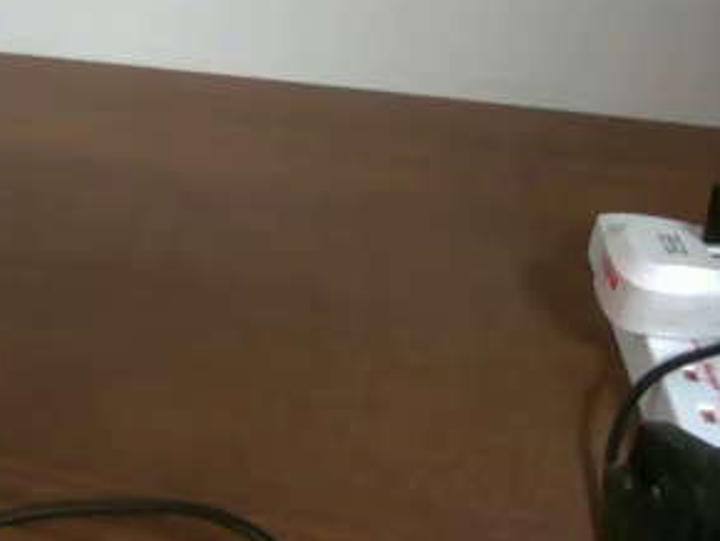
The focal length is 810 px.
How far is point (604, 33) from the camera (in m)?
0.579
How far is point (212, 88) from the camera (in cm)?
62.1
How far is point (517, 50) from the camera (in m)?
0.595
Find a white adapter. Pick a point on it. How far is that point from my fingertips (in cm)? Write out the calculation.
Where the fingertips would meet: at (241, 454), depth ≈ 9.5 cm
White adapter: at (684, 289), depth ≈ 33.1 cm
Ahead = object depth - fingertip depth = 33.1 - 9.5 = 23.6 cm
Right of the fingertips ≈ 18.2 cm
Down from the fingertips ≈ 1.9 cm
Distance = √(ahead² + right² + down²) = √(23.6² + 18.2² + 1.9²) = 29.9 cm
